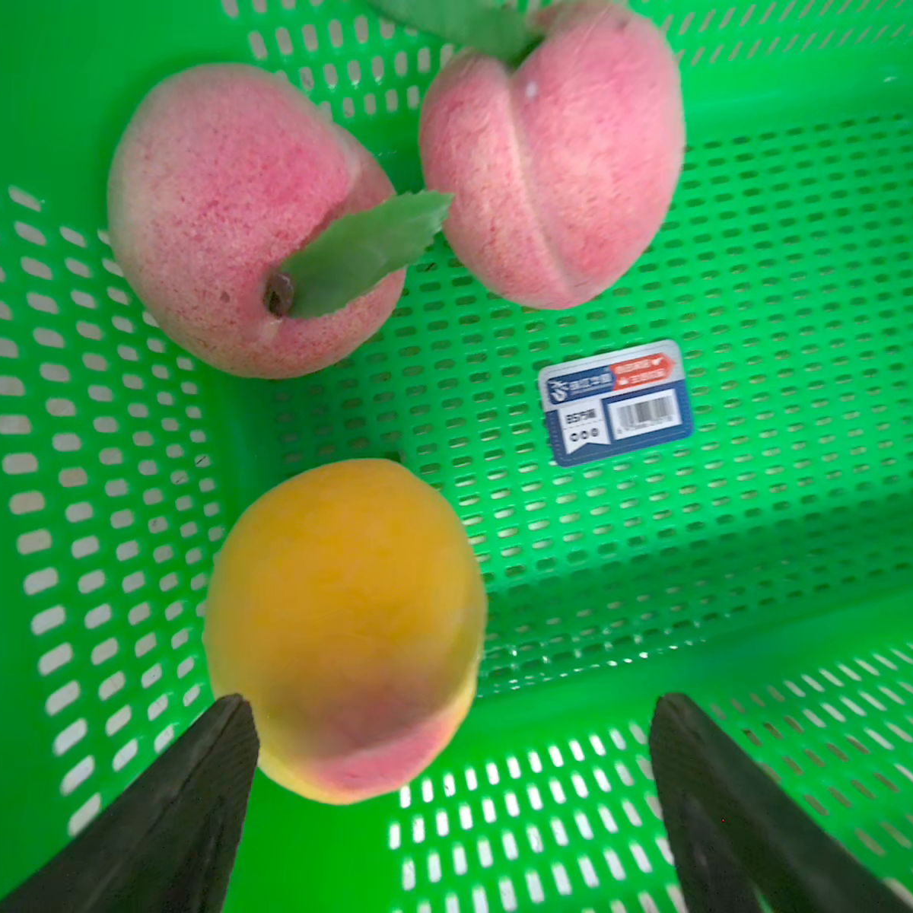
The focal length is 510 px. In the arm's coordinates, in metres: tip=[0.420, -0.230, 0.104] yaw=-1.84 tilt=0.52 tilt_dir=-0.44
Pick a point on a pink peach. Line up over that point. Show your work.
Pink peach: at (555, 144)
Spot straight below the gripper: (439, 703)
Error right in the picture ≈ 0.027 m
Error up in the picture ≈ 0.113 m
Picture right, in the arm's axes = (cos(yaw), sin(yaw)) = (cos(-1.84), sin(-1.84)) = (-0.266, -0.964)
Picture up, in the arm's axes = (-sin(yaw), cos(yaw)) = (0.964, -0.266)
Move = error right * picture right + error up * picture up = 0.027 * (-0.266, -0.964) + 0.113 * (0.964, -0.266) = (0.102, -0.056) m
New position = tip + move = (0.420, -0.230) + (0.102, -0.056) = (0.522, -0.286) m
Length of the move = sqrt(0.102^2 + (-0.056)^2) = 0.116 m
Already lined up (within 0.02 m)? 0.116 >= 0.02, so no
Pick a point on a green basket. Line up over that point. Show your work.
Green basket: at (884, 565)
Spot straight below the gripper: (439, 703)
Error right in the picture ≈ 0.178 m
Error up in the picture ≈ 0.008 m
Picture right, in the arm's axes = (cos(yaw), sin(yaw)) = (cos(-1.84), sin(-1.84)) = (-0.266, -0.964)
Picture up, in the arm's axes = (-sin(yaw), cos(yaw)) = (0.964, -0.266)
Move = error right * picture right + error up * picture up = 0.178 * (-0.266, -0.964) + 0.008 * (0.964, -0.266) = (-0.040, -0.174) m
New position = tip + move = (0.420, -0.230) + (-0.040, -0.174) = (0.380, -0.404) m
Length of the move = sqrt((-0.040)^2 + (-0.174)^2) = 0.179 m
Already lined up (within 0.02 m)? 0.179 >= 0.02, so no
